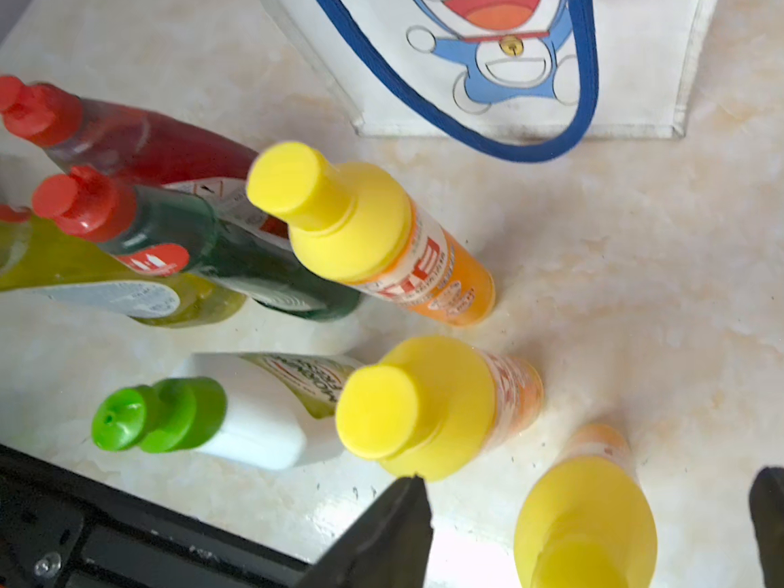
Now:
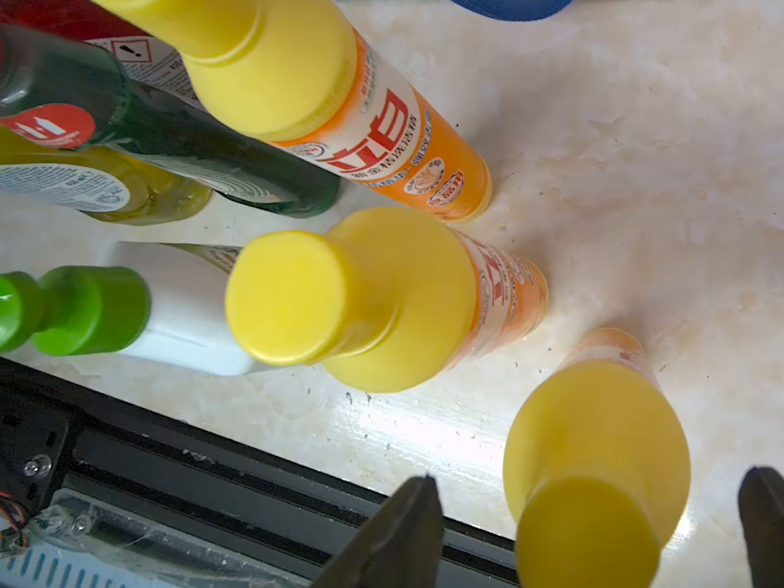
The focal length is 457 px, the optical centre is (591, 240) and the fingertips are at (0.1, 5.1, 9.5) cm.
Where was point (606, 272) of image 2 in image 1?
[594, 372]
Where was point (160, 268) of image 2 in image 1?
[233, 376]
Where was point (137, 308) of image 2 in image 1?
[217, 412]
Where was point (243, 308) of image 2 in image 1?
[348, 418]
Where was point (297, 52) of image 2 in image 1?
[374, 221]
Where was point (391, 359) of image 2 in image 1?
[433, 455]
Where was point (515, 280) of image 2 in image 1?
[519, 385]
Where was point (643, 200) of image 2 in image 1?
[626, 308]
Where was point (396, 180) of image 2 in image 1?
[424, 300]
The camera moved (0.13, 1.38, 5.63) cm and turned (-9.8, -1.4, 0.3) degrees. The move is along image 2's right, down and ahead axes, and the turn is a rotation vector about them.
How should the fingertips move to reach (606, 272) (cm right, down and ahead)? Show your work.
Match in image 1: (594, 372)
Lens distortion: small, but non-square pixels can throw off triangulation
Estimated depth ≈ 33.8 cm
Right of the camera ≈ 1.2 cm
Down from the camera ≈ 2.2 cm
From the fingertips = (right, down, depth) − fingertips = (1.2, 2.2, 33.8) − (0.1, 5.1, 9.5) = (1.1, -2.9, 24.3) cm
If I closed now, would that point be between the fingertips? no
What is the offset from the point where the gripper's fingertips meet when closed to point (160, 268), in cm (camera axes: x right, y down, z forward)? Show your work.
Match in image 1: (233, 376)
Lens distortion: small
Without the rotation = (233, 376) rotated by (9.8, 1.4, -0.3) degrees = (263, 294)
Parallax in x = 263 − 160 = 103 px
Pixels from centre = 263 − 591 = -328 px
Depth = (focal length × move right − pixels from centre × move ahead) ÷ parallax = (457 × 0.13 − (-328) × 5.63) ÷ 103 = (59.41 − (-1846.64)) ÷ 103 = 1906.05 ÷ 103 = 18.5 cm
Right of the camera = (x − centre x) × depth ÷ focal length = (160 − 591) × 18.5 ÷ 457 = -17.4 cm
Down from the camera = (y − centre y) × depth ÷ focal length = (268 − 240) × 18.5 ÷ 457 = 1.1 cm
From the fingertips = (right, down, depth) − fingertips = (-17.4, 1.1, 18.5) − (0.1, 5.1, 9.5) = (-17.5, -4.0, 9.0) cm
If I closed now, would that point be between the fingertips? no
